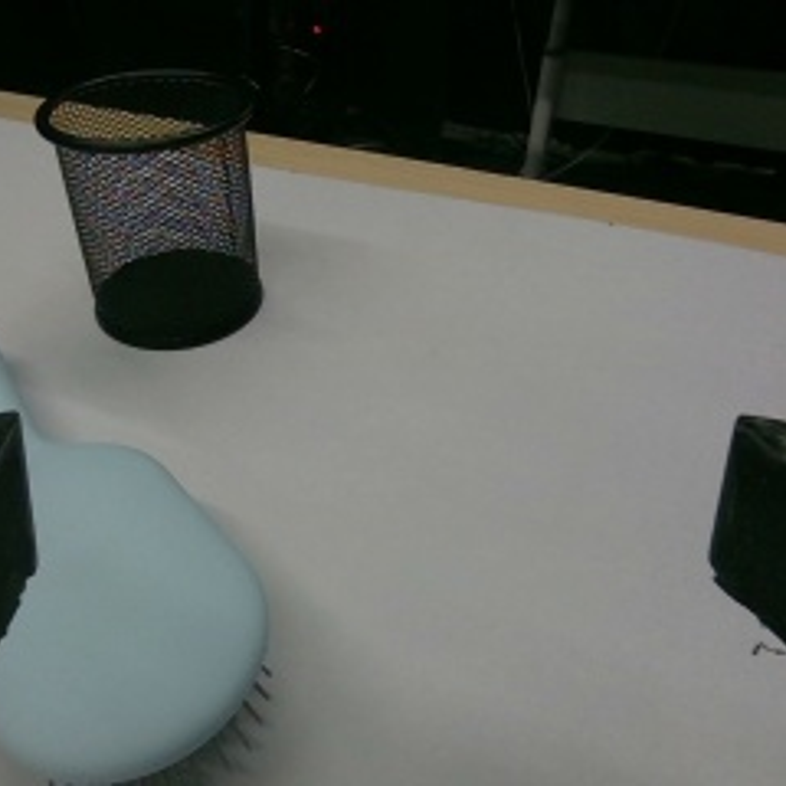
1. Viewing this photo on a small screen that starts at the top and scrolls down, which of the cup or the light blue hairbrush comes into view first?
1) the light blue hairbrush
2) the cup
2) the cup
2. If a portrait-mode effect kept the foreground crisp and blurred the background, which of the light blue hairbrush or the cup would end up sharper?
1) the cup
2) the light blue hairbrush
2) the light blue hairbrush
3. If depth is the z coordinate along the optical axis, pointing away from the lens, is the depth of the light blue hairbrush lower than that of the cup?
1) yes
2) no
1) yes
